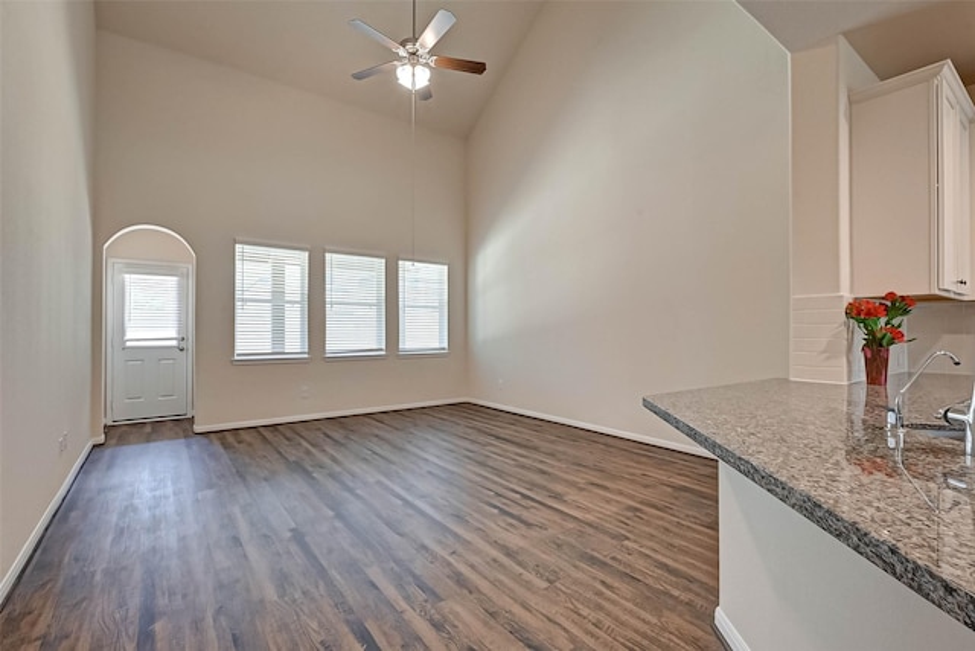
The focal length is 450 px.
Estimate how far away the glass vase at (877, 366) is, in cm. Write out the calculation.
Edge pixels: (875, 346), (875, 386)
Physical size ≈ 17.0 cm
Size in pixels = 386 - 346 = 40 px
Depth = focal length * physical size / size in pixels = 450 * 17.0 / 40 = 191.2 cm
